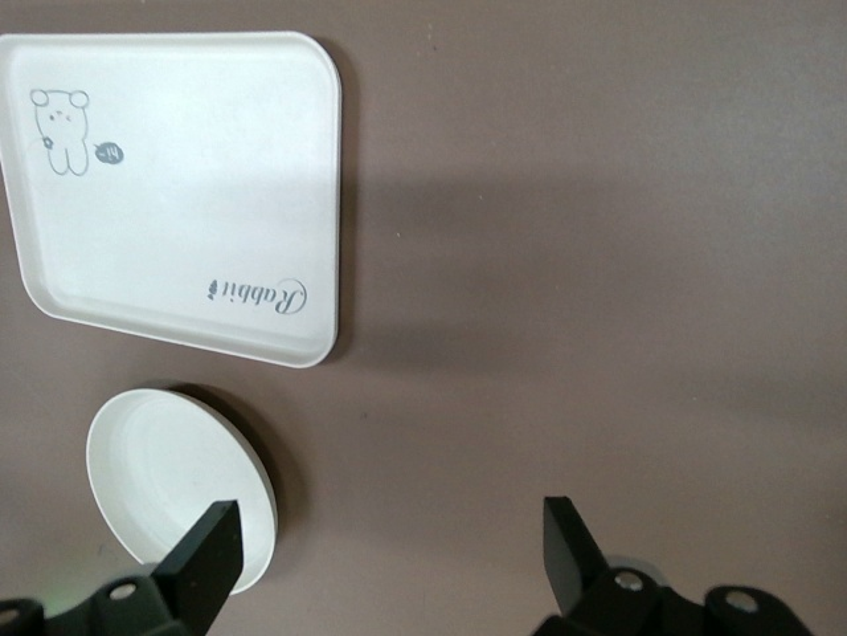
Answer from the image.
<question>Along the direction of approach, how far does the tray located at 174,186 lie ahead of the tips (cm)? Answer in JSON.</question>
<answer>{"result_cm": 23.4}</answer>
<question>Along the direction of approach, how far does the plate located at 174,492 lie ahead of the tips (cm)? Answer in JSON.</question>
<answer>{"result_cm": 29.9}</answer>
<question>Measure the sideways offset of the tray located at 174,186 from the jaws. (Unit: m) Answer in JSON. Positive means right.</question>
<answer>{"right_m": -0.175}</answer>
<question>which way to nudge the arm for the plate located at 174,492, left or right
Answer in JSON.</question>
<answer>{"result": "left"}</answer>
